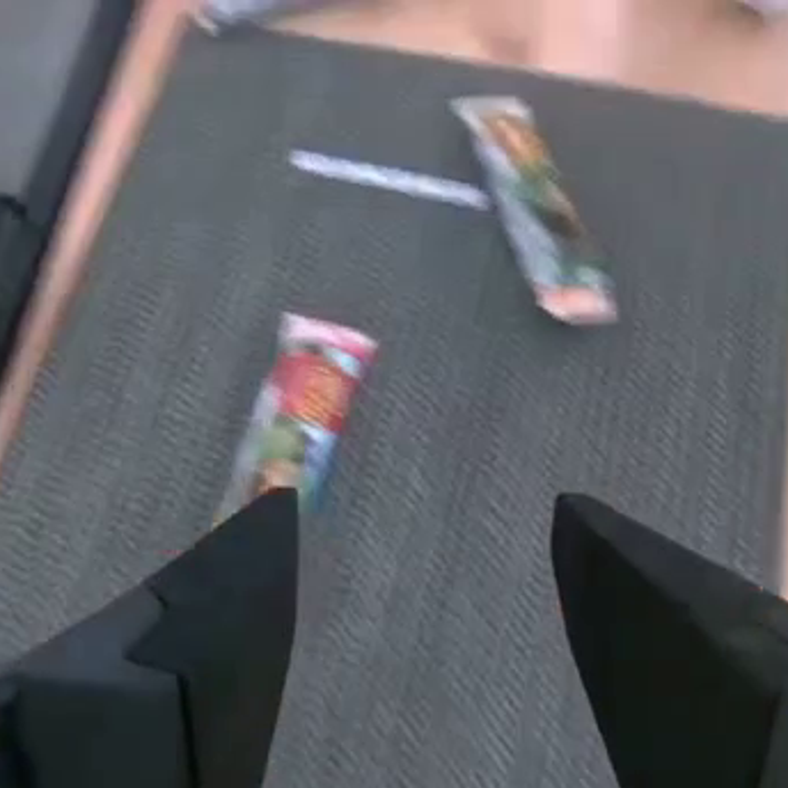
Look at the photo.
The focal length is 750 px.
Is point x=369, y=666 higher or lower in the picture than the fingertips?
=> Lower
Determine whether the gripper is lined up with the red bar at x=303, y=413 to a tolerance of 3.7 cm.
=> No
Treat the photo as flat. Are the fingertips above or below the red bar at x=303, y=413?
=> Below
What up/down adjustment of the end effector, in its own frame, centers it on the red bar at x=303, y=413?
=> Down: 5.8 cm
